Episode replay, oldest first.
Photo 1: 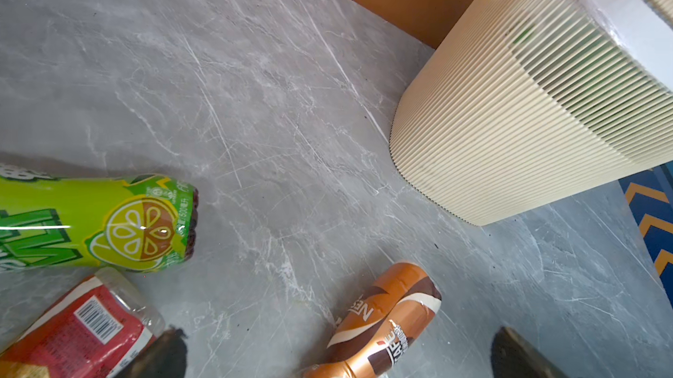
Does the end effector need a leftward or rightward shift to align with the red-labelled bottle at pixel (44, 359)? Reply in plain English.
left
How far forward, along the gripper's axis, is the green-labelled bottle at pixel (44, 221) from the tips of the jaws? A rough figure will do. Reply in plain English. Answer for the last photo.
Roughly 100 mm ahead of the tips.
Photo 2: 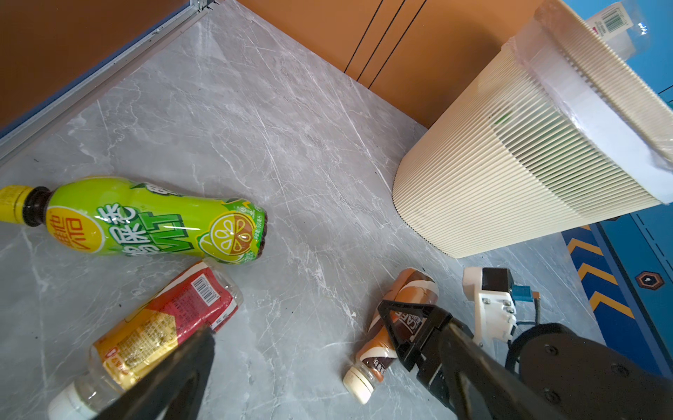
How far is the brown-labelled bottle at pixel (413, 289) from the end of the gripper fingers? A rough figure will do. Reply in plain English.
Distance is 244 mm.
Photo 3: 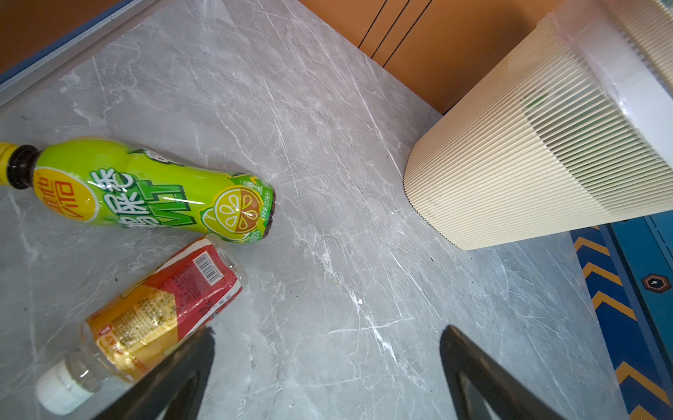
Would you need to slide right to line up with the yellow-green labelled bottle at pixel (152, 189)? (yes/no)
no
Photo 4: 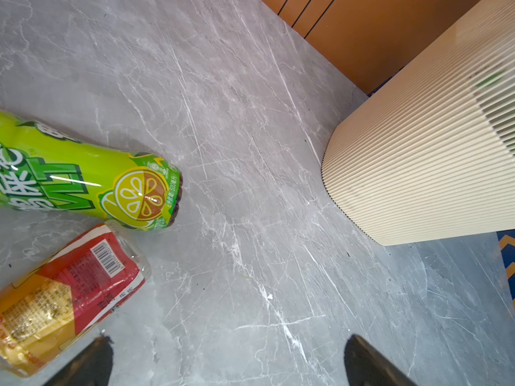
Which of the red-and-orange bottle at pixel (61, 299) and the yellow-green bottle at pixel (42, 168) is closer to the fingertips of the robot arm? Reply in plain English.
The red-and-orange bottle is the closer one.
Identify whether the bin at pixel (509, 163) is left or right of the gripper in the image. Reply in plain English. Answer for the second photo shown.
Right!
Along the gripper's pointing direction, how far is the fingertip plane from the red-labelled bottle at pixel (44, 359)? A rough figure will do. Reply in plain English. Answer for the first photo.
49 mm or so.
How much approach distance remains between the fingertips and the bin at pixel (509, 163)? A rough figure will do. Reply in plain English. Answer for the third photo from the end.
Looks like 215 mm.
